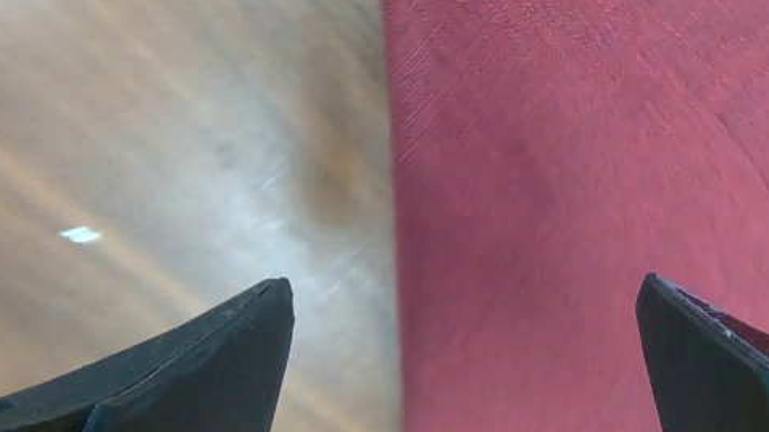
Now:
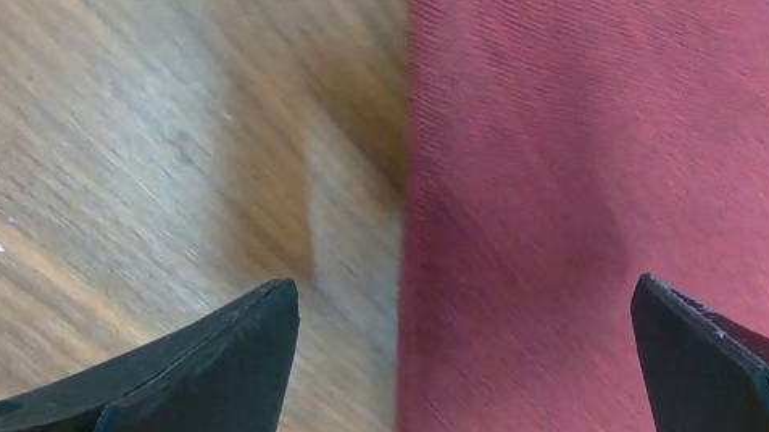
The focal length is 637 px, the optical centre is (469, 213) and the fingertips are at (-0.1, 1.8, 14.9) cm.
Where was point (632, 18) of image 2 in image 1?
[548, 31]
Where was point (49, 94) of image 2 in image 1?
[131, 123]
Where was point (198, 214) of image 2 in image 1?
[238, 206]
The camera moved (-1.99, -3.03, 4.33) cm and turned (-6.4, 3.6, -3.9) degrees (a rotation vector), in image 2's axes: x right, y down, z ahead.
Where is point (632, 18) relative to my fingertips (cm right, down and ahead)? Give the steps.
Match in image 1: (548, 31)
Lens distortion: small
Without the rotation = (548, 31) rotated by (6.4, -3.6, 3.9) degrees = (525, -43)
Parallax in x = 525 - 632 = -107 px
Pixels from centre = 525 - 469 = 56 px
Depth = (focal length × move right - pixels from centre × move ahead) / parallax = (637 × (-1.99) - 56 × 4.33) / (-107) = (-1267.63 - 242.48) / (-107) = -1510.11 / (-107) = 14.1 cm
Right of the camera = (x - centre x) × depth / focal length = (632 - 469) × 14.1 / 637 = 3.6 cm
Down from the camera = (y - centre y) × depth / focal length = (18 - 213) × 14.1 / 637 = -4.3 cm
Offset = (right, down, depth) - fingertips = (3.6, -4.3, 14.1) - (-0.1, 1.8, 14.9) = (3.7, -6.1, -0.8) cm
Between the fingers? no
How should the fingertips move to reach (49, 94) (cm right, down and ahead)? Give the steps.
Match in image 1: (131, 123)
Lens distortion: small
Without the rotation = (131, 123) rotated by (6.4, -3.6, 3.9) degrees = (78, 18)
Parallax in y = 18 - 94 = -76 px
Pixels from centre = 18 - 213 = -195 px
Depth = (focal length × move down - pixels from centre × move ahead) / parallax = (637 × (-3.03) - (-195) × 4.33) / (-76) = (-1930.11 - (-844.35)) / (-76) = -1085.76 / (-76) = 14.3 cm
Right of the camera ≈ -9.6 cm
Down from the camera ≈ -2.7 cm
Offset = (right, down, depth) - fingertips = (-9.6, -2.7, 14.3) - (-0.1, 1.8, 14.9) = (-9.5, -4.5, -0.6) cm
Between the fingers? no
